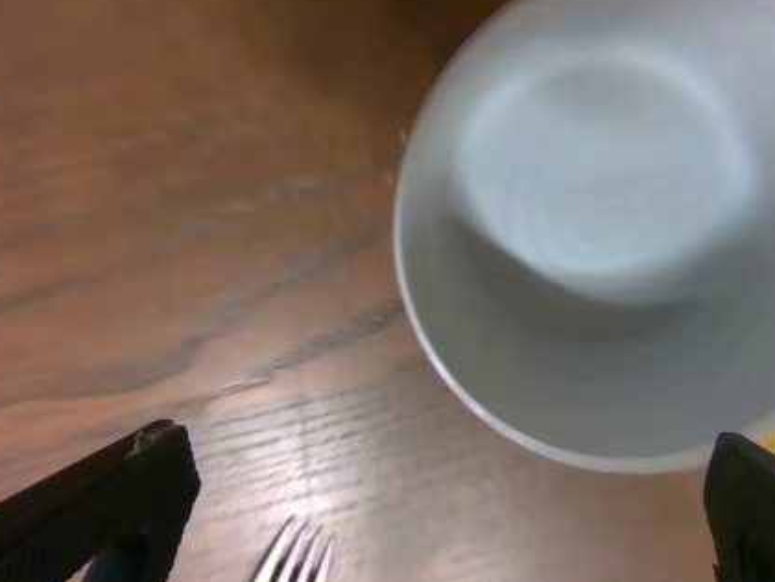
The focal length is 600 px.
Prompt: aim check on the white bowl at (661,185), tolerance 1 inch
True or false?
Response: False

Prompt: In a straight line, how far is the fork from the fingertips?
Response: Approximately 5.2 inches

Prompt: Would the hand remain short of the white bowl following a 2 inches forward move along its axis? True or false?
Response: True

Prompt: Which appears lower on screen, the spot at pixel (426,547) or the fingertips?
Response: The spot at pixel (426,547)

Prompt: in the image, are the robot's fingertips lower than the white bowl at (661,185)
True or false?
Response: True

